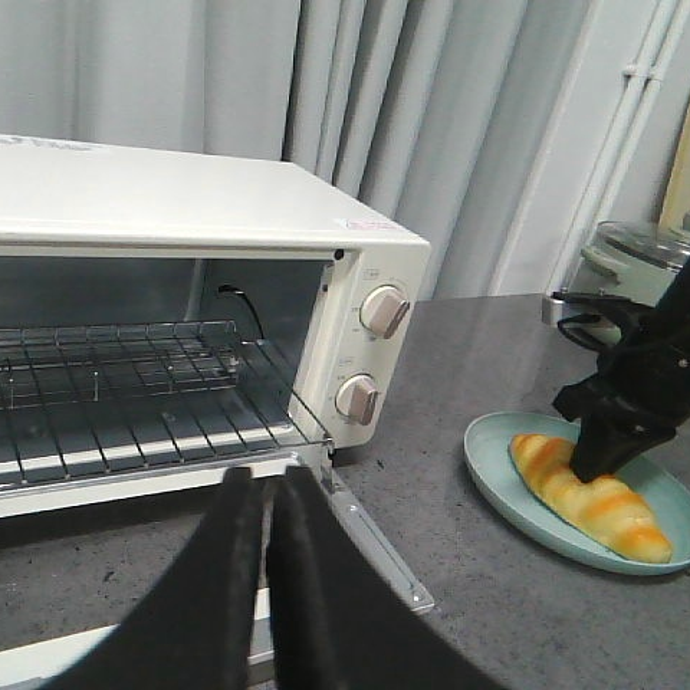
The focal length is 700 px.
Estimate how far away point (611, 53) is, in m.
0.988
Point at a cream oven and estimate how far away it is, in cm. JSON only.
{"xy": [95, 324], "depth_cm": 62.9}
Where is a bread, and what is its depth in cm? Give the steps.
Pixel: (604, 509)
Endpoints: (571, 524), (610, 474)
Size in the image = √((610 - 571)² + (524 - 474)²) = 63 px
Real size ≈ 5.1 cm
Depth = focal length × real size / size in the image = 700 × 5.1 / 63 = 56.7 cm
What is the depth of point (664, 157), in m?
1.110
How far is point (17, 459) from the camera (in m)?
0.431
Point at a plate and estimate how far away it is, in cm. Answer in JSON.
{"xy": [680, 516], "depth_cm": 58.7}
